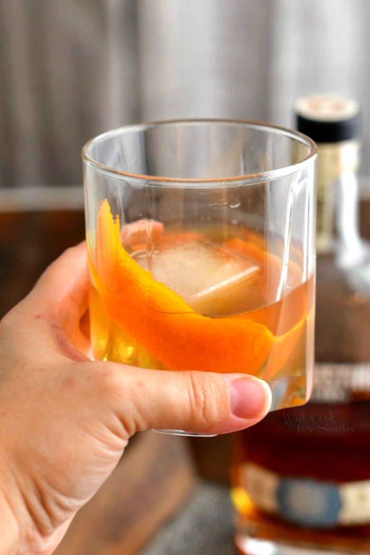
the clear glass tumbler at (204, 251) to the bottle cap at (327, 118) dist ... 6.6 inches
the glass rim length ... 3.3 inches
the bottle cap at (327, 118)_width ... 1.3 inches
the clear glass tumbler_width ... 3.5 inches
